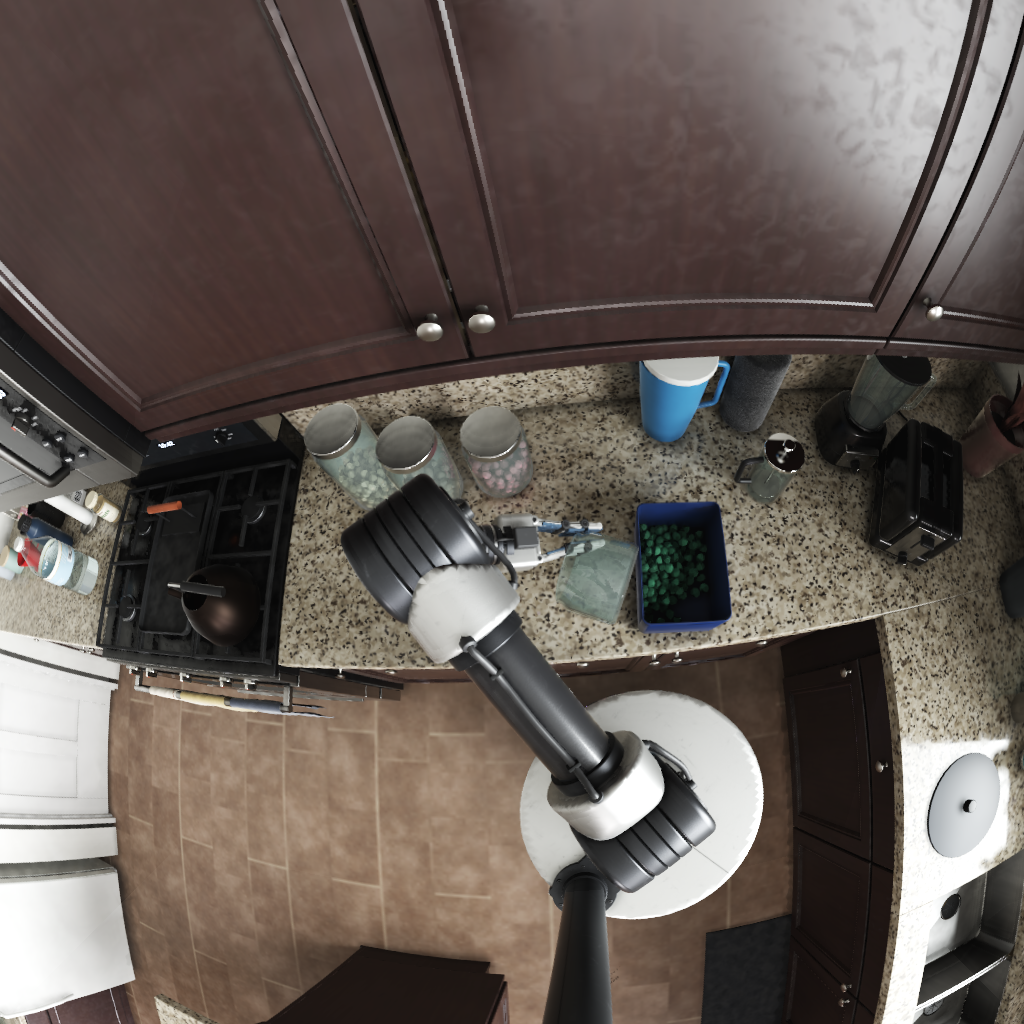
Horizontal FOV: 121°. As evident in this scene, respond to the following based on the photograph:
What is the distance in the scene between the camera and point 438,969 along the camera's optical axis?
49.47 inches

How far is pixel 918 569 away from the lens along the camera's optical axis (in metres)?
0.875

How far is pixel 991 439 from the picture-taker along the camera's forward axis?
802 mm

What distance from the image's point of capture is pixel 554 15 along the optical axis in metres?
0.228

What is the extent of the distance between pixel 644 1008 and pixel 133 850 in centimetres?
266.5

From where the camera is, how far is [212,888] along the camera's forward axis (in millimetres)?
1538

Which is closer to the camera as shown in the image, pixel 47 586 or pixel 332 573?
pixel 332 573

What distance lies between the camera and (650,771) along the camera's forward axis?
0.374 m

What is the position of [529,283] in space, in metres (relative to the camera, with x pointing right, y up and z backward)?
(0.019, 0.253, -0.497)

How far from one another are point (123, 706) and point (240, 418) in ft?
8.324

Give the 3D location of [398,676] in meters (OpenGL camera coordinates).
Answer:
(-0.391, -0.567, -1.579)

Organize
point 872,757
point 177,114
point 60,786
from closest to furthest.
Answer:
point 177,114, point 872,757, point 60,786

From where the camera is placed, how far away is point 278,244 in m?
0.414

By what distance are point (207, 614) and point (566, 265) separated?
100.7 centimetres

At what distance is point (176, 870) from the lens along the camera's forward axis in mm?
1579

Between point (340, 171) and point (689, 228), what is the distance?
1.141 feet

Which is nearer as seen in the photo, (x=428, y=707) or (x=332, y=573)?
(x=332, y=573)

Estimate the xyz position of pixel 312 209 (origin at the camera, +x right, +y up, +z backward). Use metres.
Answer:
(-0.195, 0.296, -0.383)

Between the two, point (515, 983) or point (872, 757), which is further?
point (515, 983)

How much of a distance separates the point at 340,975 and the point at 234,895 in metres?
0.802

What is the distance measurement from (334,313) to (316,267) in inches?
2.84

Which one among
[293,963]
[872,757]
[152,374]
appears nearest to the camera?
[152,374]

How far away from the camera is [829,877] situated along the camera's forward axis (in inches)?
38.37
